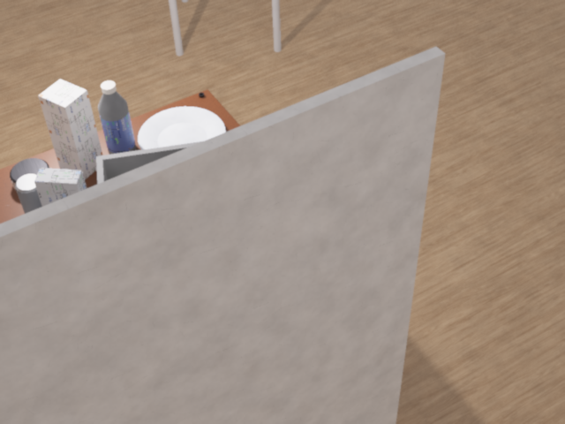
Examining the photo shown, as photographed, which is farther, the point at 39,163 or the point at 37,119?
the point at 37,119

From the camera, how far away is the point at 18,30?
341.4 centimetres

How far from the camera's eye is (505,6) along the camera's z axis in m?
3.433

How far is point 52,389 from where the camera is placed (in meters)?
1.157

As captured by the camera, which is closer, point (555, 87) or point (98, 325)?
point (98, 325)

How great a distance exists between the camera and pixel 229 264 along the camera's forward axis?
1194 mm

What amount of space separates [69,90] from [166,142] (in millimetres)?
267

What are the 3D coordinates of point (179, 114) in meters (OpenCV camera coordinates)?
(-0.240, -0.227, 1.963)

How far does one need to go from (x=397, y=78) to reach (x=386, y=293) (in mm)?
477

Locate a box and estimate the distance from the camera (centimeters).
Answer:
(71, 126), 173.0 centimeters

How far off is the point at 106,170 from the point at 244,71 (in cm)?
153.5

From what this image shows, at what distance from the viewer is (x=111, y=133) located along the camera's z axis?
6.001ft

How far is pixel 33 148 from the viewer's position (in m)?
2.906

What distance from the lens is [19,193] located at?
5.347 feet

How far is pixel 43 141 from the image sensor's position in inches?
115.36

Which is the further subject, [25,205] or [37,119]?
[37,119]

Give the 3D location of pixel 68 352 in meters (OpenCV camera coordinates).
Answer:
(-0.286, 0.187, 1.125)

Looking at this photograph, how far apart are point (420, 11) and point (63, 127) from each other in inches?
81.51
